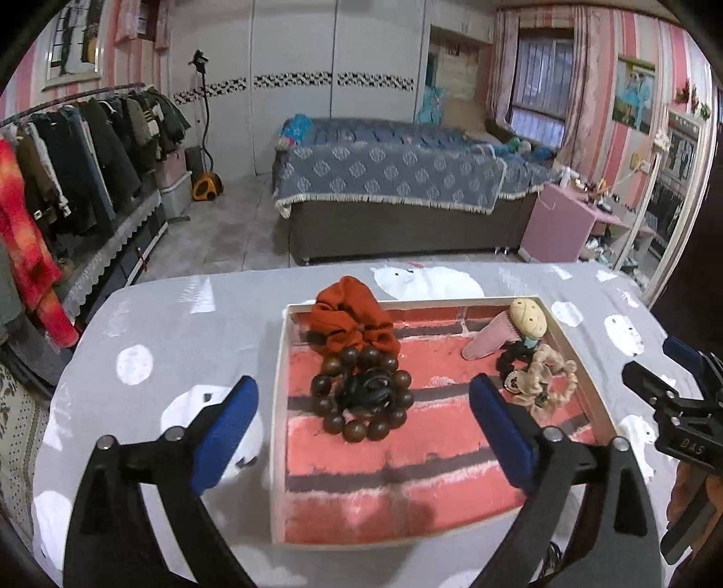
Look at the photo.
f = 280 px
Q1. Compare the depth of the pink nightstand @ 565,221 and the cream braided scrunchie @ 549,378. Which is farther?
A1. The pink nightstand is the more distant one.

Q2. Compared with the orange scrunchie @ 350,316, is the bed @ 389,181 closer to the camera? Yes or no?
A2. No

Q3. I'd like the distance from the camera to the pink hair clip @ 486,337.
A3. 30.0 centimeters.

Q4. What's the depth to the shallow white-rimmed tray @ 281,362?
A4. It's about 24.9 centimeters away.

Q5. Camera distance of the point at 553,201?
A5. Approximately 147.8 centimeters.

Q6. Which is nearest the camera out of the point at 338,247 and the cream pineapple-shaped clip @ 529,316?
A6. The cream pineapple-shaped clip @ 529,316 is closer to the camera.

